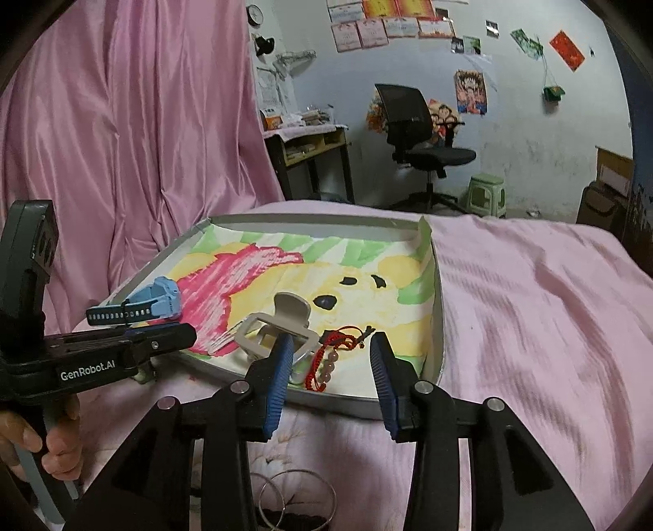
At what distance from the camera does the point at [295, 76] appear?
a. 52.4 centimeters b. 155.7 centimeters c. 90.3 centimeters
b.
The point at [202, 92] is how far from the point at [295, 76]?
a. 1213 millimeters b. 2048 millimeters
a.
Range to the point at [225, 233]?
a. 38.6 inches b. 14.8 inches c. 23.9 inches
b.
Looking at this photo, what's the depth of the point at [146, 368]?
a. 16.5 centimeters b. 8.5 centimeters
a.
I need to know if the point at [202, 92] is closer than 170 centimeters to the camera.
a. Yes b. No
a.
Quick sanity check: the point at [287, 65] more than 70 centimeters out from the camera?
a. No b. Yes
b.
